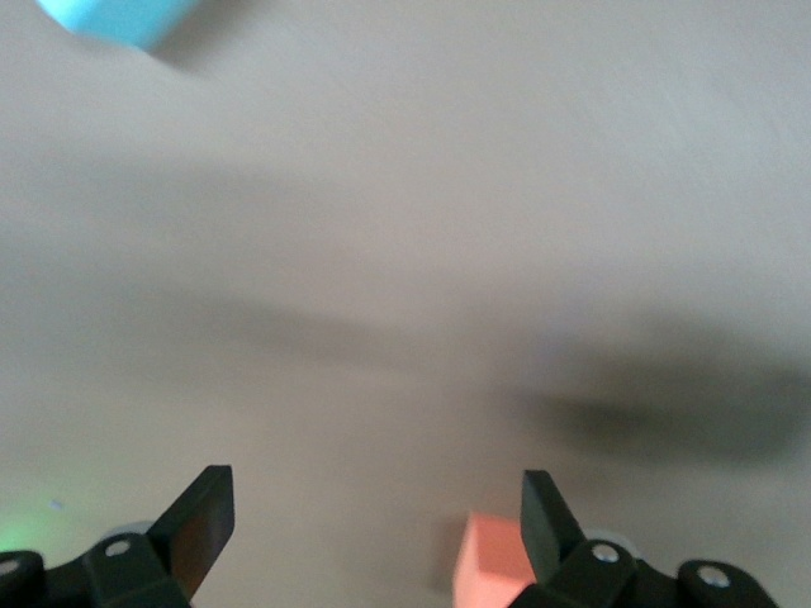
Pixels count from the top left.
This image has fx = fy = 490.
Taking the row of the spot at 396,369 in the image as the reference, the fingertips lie below it.
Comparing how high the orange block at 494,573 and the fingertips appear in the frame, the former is lower.
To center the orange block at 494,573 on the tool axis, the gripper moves 0.06 m to the right and 0.12 m down.
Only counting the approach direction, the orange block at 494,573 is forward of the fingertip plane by 0.13 m.
